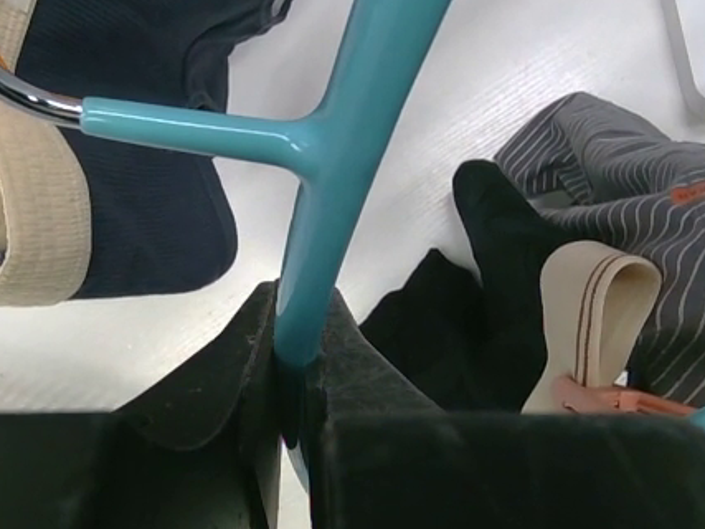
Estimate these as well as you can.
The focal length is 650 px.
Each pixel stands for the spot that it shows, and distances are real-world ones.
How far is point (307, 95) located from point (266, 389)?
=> 37.9 centimeters.
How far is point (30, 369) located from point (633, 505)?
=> 50.1 centimeters.
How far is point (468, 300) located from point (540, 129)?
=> 11.7 centimeters.
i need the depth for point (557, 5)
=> 43.1 centimeters.
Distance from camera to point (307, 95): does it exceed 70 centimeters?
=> No.
